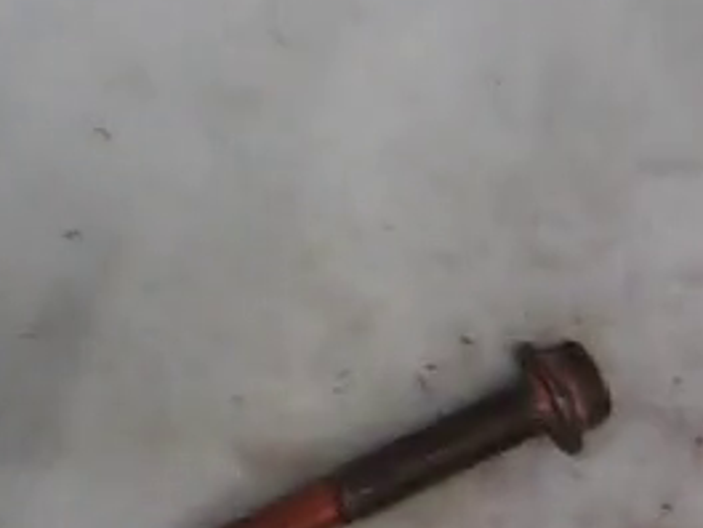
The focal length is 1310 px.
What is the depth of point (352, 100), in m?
0.187
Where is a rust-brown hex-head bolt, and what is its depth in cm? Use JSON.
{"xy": [560, 398], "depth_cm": 18.1}
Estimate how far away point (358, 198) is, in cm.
18.8
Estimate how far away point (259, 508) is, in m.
0.187
